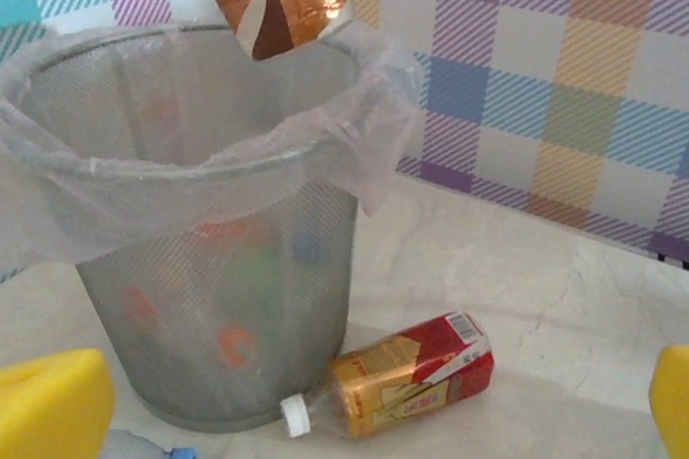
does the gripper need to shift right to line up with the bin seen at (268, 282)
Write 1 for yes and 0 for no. 0
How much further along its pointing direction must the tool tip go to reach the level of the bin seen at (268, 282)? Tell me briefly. That'd be 234mm.
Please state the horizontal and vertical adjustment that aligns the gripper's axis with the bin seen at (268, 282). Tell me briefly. Move the gripper 75mm to the left and 159mm down.
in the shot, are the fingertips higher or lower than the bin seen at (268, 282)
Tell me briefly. The fingertips are lower in the shot.
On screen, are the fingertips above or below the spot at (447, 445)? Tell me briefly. The fingertips appear above the spot at (447, 445) in the photo.
